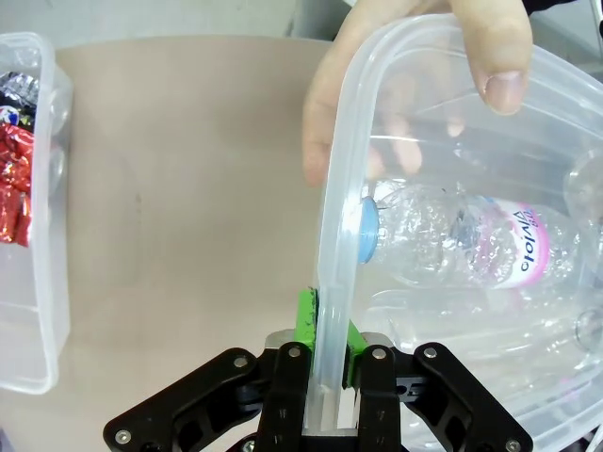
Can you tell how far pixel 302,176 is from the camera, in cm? 35.5 centimeters
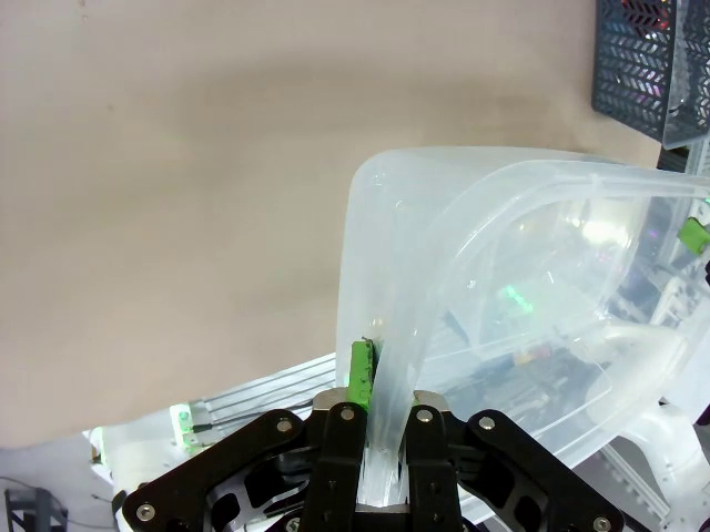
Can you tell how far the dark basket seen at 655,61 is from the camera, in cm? 32.9 centimeters
